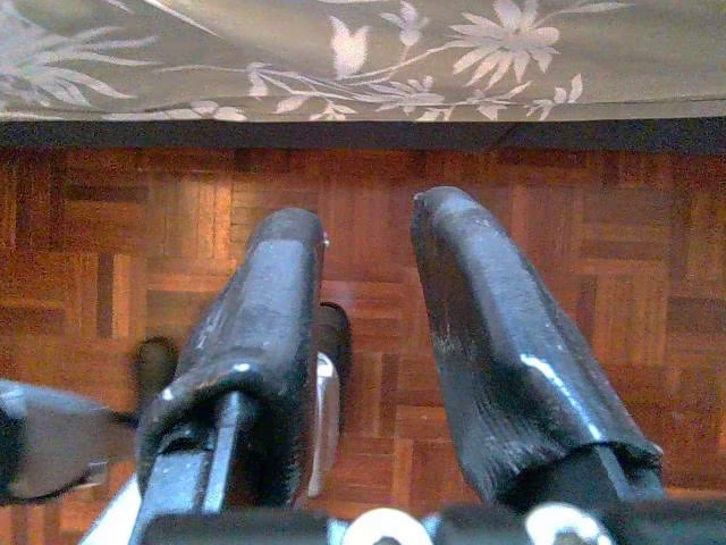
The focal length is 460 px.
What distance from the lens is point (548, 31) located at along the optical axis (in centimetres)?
31.1

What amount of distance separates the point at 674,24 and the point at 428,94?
0.18 meters

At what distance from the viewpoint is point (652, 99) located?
0.39 m

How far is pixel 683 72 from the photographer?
0.34 meters

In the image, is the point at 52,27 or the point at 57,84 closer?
the point at 52,27

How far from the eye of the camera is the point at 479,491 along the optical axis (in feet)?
0.23

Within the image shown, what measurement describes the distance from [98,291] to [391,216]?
47.4cm

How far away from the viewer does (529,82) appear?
1.228 feet

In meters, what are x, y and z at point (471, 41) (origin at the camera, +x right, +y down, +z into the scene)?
(0.081, -0.165, 0.326)

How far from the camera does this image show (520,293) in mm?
62

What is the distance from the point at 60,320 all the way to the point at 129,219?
0.20 meters

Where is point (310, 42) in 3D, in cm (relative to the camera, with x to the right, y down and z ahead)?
(-3.6, -16.4, 32.5)

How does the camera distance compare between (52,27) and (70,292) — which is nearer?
(52,27)

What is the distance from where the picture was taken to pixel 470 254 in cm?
6.8

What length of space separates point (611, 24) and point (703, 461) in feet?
2.33

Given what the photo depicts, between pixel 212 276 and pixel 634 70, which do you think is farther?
pixel 212 276

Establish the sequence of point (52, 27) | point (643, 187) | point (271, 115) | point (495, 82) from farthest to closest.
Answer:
point (643, 187) → point (271, 115) → point (495, 82) → point (52, 27)

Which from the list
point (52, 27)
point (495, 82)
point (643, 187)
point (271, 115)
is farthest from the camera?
point (643, 187)

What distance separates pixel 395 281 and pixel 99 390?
0.50 meters

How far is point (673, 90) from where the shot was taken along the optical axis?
0.37 m

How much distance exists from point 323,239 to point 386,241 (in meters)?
0.60

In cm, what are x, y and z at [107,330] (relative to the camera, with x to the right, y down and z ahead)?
(-39.9, 9.8, 71.0)

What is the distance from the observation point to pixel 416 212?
0.314 feet
